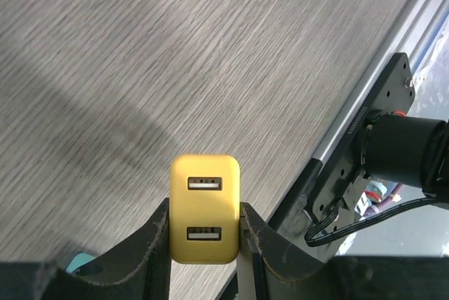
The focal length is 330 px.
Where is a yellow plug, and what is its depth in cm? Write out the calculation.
Pixel: (203, 181)
Edge pixels: (204, 155), (204, 263)
Apparent size = 263 - 155 = 108 px
True size: about 3.9 cm
Distance from the camera = focal length * true size / apparent size = 330 * 3.9 / 108 = 11.9 cm
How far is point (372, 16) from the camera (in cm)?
30.2
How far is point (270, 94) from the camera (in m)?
0.236
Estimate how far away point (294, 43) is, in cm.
24.1
